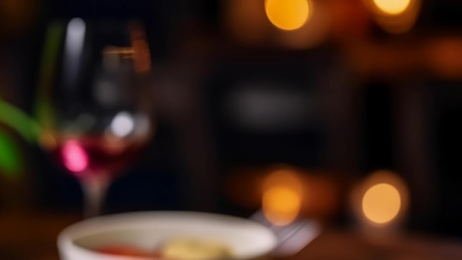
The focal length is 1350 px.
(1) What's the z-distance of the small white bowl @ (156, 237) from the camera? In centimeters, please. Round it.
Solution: Around 99 cm
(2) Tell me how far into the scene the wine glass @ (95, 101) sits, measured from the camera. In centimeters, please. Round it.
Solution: Around 104 cm
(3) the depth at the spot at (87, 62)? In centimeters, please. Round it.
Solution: Around 102 cm
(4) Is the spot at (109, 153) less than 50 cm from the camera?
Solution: No
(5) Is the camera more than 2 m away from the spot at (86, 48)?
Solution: No
